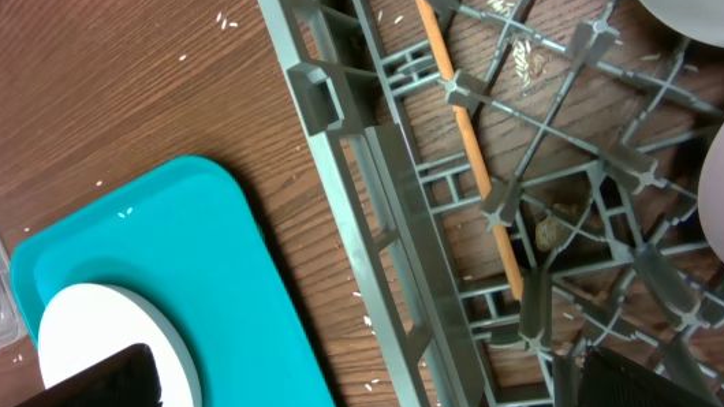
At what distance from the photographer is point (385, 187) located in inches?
8.68

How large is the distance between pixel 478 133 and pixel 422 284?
0.307 feet

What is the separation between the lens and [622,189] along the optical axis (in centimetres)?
21.8

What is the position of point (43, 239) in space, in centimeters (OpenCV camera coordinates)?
(-29.6, 3.4, 41.2)

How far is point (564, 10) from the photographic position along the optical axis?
0.749 ft

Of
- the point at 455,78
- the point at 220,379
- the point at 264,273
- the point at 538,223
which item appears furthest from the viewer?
the point at 220,379

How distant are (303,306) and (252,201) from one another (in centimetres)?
8.7

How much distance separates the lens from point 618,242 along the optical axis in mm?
223

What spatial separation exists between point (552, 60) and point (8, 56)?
461 mm

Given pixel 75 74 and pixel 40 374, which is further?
pixel 40 374

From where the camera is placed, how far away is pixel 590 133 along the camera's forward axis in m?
0.232

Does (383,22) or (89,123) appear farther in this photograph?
(89,123)

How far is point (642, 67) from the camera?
219mm

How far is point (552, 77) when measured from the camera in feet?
0.766

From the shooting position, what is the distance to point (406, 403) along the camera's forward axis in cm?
19.0

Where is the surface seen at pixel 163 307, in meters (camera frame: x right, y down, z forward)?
(-0.169, 0.089, 0.377)

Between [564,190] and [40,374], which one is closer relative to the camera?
[564,190]

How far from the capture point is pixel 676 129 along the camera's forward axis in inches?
8.44

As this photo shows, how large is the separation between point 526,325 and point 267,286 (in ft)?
0.686

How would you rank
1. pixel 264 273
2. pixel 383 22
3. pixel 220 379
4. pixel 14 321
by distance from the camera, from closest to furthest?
pixel 383 22
pixel 264 273
pixel 220 379
pixel 14 321

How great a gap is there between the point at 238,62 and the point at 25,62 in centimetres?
23.3

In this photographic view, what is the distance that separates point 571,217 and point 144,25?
0.331 m

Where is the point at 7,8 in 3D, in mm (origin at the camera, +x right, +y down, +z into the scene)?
(-315, -173, 395)
